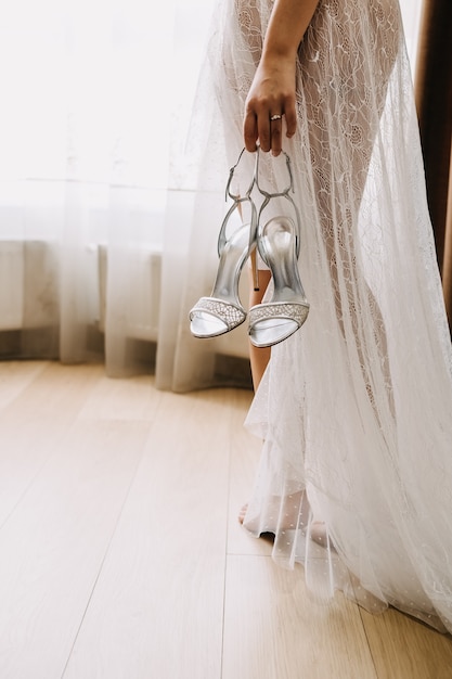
Compute the depth of pixel 281,158 in camera coordinates. Give it in meters. roughly 1.77 metres
Tell me the distance between the camera and the silver high-heeled sandal located at 283,274. Give it in meters. roughly 1.76 metres
How far off is the silver high-heeled sandal located at 283,274 from pixel 324,142? Give it in meters. roughly 0.23 metres
What is the direct line distance between pixel 382,567 and pixel 367,394? Give it in meters. roughly 0.30 metres
Depth of pixel 324,142 from the viewer? Give it in meters. roughly 1.77 metres
Give the depth of pixel 382,567 relative to the camera. Give it in meters. roughly 1.81 metres
Give me the range from the camera to pixel 367,394. Give it in meters. roughly 1.78 metres
